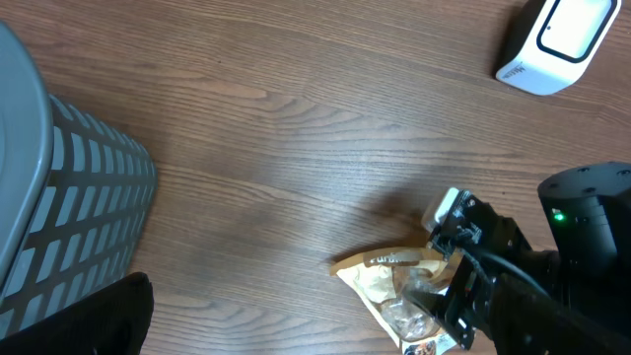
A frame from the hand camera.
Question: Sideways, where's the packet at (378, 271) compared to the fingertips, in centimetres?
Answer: 7.8 centimetres to the right

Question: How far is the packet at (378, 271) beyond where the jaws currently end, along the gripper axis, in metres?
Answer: 0.244 metres

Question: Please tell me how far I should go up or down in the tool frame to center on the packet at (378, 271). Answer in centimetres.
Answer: 21.5 centimetres down

